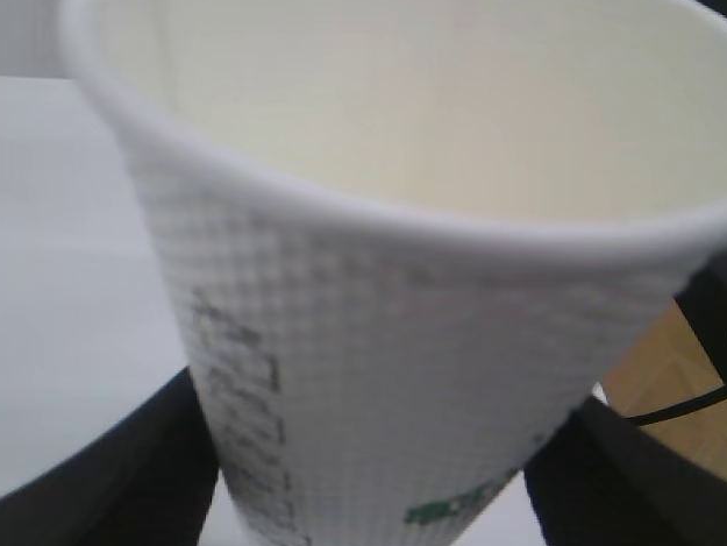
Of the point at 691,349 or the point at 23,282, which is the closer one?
the point at 23,282

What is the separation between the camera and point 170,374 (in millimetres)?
283

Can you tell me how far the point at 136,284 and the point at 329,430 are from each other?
284mm

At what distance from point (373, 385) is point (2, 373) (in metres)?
0.271

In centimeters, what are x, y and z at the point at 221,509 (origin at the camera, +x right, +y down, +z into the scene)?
(-5.6, 9.3, 23.0)

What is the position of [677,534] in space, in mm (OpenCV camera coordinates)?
(35, 29, 65)

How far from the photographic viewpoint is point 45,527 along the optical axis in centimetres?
6.6

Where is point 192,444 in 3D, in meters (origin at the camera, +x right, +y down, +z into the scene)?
(-0.030, 0.030, 0.103)

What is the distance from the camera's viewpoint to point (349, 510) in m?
0.093

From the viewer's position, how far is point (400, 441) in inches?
3.04

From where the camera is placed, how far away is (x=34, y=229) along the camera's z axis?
0.367 meters

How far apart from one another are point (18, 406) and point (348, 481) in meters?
0.235

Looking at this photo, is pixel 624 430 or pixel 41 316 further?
pixel 41 316

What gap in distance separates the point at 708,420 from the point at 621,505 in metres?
1.099

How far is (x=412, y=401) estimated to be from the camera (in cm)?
7.1

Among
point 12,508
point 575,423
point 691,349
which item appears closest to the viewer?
point 12,508

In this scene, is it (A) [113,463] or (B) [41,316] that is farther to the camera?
(B) [41,316]

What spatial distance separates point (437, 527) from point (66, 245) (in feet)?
1.082

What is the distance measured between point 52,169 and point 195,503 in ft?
1.303

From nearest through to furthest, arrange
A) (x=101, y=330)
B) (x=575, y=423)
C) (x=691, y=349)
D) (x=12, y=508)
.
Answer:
(x=12, y=508), (x=575, y=423), (x=101, y=330), (x=691, y=349)

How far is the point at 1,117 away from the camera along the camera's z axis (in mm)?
483

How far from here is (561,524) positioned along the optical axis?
0.333 feet

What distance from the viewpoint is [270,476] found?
0.093 meters
